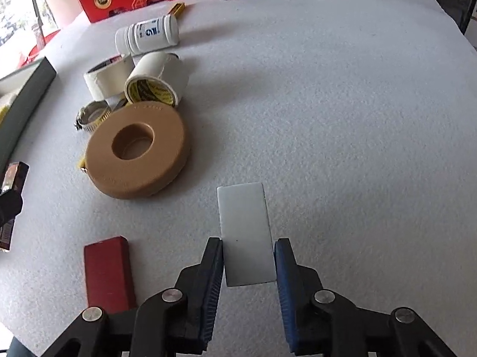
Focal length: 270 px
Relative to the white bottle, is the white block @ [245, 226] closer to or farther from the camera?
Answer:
closer
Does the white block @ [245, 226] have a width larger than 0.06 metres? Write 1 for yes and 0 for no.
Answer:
0
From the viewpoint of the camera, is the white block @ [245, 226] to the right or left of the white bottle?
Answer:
right
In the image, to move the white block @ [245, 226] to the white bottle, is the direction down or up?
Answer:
up
